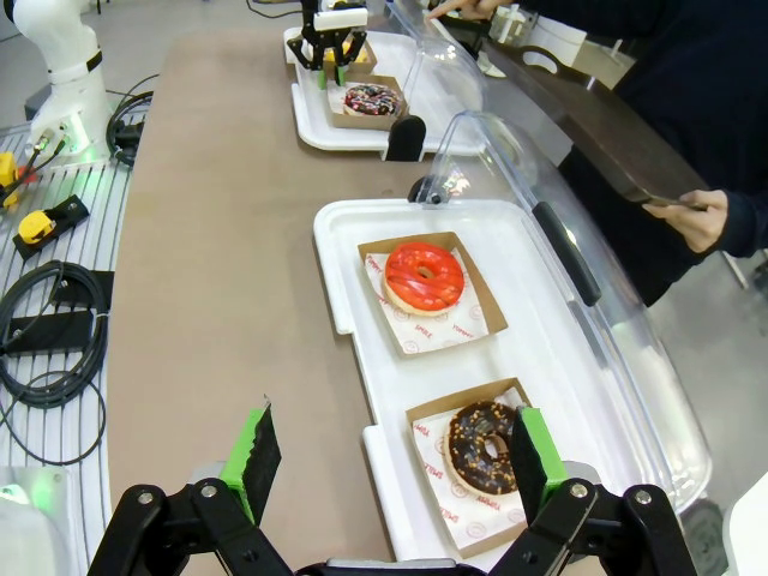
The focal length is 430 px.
To reach the red-glazed donut near (423, 273), which vertical direction in the picture must the chocolate donut near (481, 423) travel?
Up.
Check this for me: is the red-glazed donut near (423, 273) narrower than 4.7 cm? Answer yes or no.
No.
